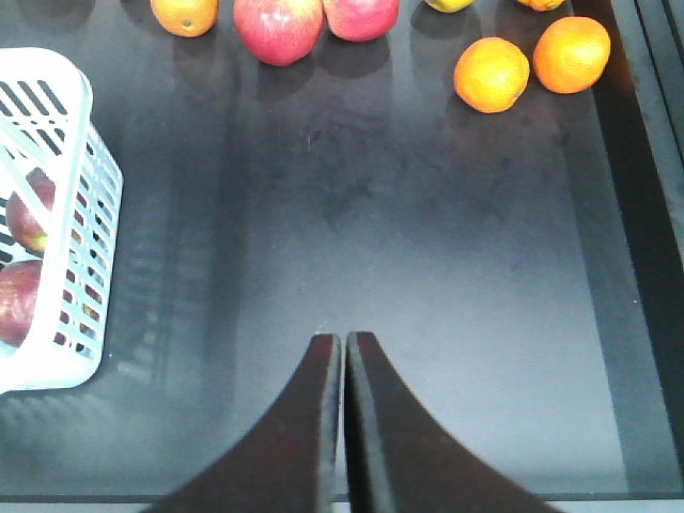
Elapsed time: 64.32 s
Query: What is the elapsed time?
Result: 64.32 s
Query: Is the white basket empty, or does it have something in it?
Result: It has something in it
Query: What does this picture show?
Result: A dark tray or work surface seen from above, with red and orange fruit along the far edge, a white plastic basket holding dark red fruit on the left, and dark gripper fingers at the bottom.
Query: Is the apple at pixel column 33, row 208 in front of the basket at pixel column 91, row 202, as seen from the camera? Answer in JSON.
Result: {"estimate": true}
